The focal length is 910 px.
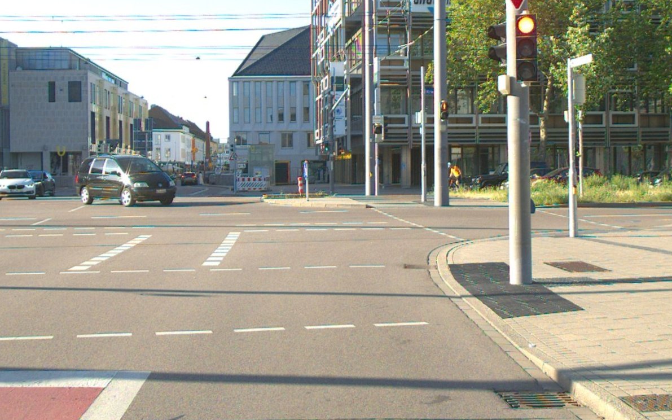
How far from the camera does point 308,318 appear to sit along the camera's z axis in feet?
30.3

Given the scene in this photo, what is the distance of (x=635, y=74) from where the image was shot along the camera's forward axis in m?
60.7

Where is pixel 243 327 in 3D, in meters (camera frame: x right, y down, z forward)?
(-0.87, 1.06, 8.67)

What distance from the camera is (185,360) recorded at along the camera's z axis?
289 inches

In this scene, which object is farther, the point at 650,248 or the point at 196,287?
the point at 650,248

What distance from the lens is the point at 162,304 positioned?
32.9 feet

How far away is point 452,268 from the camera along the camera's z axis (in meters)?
13.6

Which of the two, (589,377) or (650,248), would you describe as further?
(650,248)

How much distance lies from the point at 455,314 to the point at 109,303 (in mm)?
3761

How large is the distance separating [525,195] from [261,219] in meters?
10.7

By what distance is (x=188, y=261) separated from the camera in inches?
571

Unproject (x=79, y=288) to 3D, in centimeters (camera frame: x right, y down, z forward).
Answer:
(-315, 91, 1123)

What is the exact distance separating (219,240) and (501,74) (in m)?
46.1

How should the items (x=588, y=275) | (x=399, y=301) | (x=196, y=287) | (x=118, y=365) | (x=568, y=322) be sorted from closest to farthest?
(x=118, y=365) < (x=568, y=322) < (x=399, y=301) < (x=196, y=287) < (x=588, y=275)

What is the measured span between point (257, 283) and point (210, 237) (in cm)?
776

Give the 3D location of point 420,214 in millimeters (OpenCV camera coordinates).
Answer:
(2409, 111, 26236)

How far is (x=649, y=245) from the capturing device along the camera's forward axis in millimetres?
16161

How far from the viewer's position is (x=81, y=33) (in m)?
36.3

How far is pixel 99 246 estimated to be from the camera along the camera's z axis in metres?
17.5

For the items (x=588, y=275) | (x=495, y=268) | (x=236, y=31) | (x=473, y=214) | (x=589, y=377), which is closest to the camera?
(x=589, y=377)

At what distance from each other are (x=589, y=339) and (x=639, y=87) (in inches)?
2531

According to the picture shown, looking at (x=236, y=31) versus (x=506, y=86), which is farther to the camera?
(x=506, y=86)

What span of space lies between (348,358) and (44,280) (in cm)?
610
